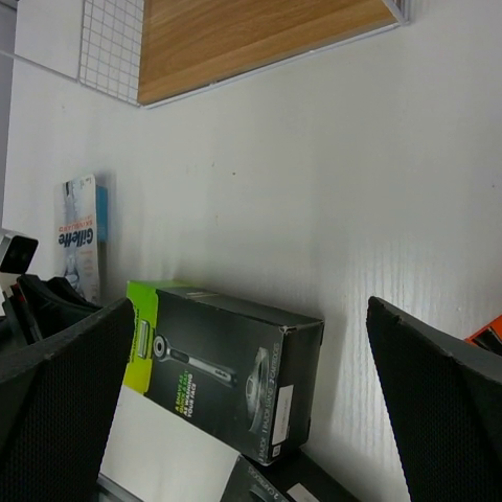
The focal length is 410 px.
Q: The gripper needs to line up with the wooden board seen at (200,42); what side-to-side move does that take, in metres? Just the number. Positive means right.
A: -0.048
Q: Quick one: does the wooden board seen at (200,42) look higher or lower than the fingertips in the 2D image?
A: higher
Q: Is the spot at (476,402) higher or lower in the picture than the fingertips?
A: lower
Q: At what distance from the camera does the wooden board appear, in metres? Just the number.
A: 0.396
